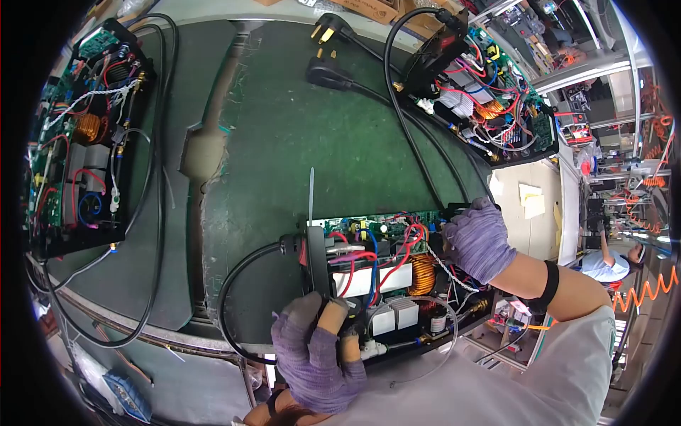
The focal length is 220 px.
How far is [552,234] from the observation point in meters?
0.87

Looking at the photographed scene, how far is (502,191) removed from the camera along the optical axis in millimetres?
621

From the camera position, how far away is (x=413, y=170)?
0.38 m

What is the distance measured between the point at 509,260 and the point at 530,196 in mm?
759

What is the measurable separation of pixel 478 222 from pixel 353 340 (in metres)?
0.21

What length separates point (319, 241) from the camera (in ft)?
0.63

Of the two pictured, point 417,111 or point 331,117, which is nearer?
point 331,117

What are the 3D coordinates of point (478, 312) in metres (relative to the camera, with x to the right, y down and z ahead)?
(0.217, 0.172, 0.302)

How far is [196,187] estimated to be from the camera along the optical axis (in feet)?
1.02

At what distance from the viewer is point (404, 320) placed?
270 mm

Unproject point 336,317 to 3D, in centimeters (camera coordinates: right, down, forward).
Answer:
(-1.4, 9.1, 17.5)

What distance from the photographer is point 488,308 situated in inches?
11.77

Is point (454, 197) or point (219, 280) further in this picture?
point (454, 197)

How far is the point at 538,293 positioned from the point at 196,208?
21.13 inches

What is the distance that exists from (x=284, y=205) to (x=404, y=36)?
0.49 metres

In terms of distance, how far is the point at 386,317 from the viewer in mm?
262

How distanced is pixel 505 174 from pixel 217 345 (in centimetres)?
92.6

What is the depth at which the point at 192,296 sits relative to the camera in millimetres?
259

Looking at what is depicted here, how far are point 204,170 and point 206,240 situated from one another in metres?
0.14

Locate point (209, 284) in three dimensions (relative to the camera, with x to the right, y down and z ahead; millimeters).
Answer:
(-217, 108, 264)

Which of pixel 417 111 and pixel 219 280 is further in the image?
pixel 417 111

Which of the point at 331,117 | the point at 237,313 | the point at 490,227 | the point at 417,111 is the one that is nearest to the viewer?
the point at 490,227

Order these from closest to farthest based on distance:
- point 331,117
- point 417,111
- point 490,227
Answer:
point 490,227 < point 331,117 < point 417,111
